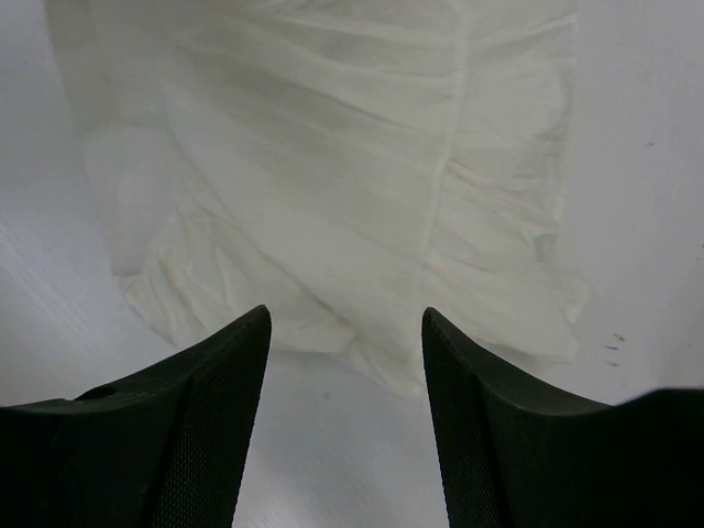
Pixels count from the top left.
[request] depth of the surface at (612, 125)
a) 21.2 cm
b) 35.1 cm
[reply] b)
[request] Distance of the surface at (355, 17) from the lens?
a) 18.6 cm
b) 30.6 cm
c) 82.5 cm
d) 50.3 cm
[reply] b)
[request] The surface at (443, 119) and the surface at (213, 297): distance?
a) 20.9 cm
b) 44.4 cm
c) 9.8 cm
d) 94.2 cm
[reply] a)
[request] Can you tell how far the surface at (399, 466) is from the camera?
a) 31.8 cm
b) 17.2 cm
c) 9.3 cm
[reply] a)
[request] how far away is the surface at (612, 125) from the surface at (399, 466)
a) 32.0 cm
b) 21.3 cm
c) 72.2 cm
d) 48.1 cm
[reply] a)
[request] Please determine whether the surface at (213, 297) is closer to the camera than the surface at (584, 68).
a) Yes
b) No
[reply] a)
